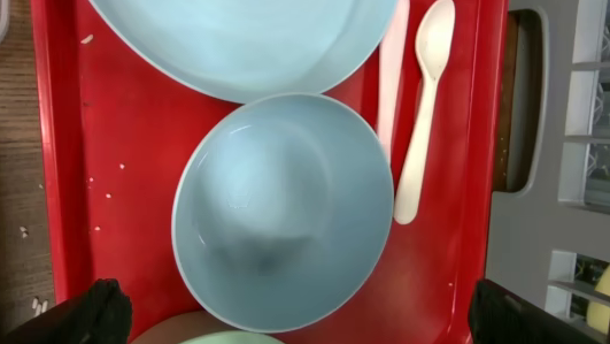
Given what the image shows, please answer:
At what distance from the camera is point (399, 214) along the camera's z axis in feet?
0.880

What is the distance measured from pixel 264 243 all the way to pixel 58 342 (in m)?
0.155

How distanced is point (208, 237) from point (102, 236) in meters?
0.052

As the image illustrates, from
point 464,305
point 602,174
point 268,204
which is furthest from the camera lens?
point 464,305

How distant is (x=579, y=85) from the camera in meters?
0.272

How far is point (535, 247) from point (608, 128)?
106mm

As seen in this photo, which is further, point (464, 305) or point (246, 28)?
point (464, 305)

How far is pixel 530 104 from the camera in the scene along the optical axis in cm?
30.9

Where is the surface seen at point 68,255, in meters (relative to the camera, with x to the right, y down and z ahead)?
(-0.108, 0.038, 0.168)

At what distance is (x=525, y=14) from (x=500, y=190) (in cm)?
14.8

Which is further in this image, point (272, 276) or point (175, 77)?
point (272, 276)

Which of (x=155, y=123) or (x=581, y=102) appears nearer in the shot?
(x=155, y=123)

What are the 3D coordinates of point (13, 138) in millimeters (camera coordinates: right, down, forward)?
(-131, -15, 164)

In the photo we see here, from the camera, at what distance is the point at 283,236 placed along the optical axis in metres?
0.226

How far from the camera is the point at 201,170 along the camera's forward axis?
185 mm

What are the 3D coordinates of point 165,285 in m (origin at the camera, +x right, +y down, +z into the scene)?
(-0.076, 0.062, 0.203)

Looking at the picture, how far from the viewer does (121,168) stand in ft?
0.603

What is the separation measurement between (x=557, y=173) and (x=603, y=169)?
28 millimetres

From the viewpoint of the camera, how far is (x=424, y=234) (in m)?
0.293

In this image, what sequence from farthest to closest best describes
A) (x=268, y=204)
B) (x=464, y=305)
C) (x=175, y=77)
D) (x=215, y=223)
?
(x=464, y=305) > (x=268, y=204) > (x=215, y=223) > (x=175, y=77)

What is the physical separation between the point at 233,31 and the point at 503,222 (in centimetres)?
27.7

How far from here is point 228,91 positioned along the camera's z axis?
0.189 metres

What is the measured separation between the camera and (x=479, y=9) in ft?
0.932
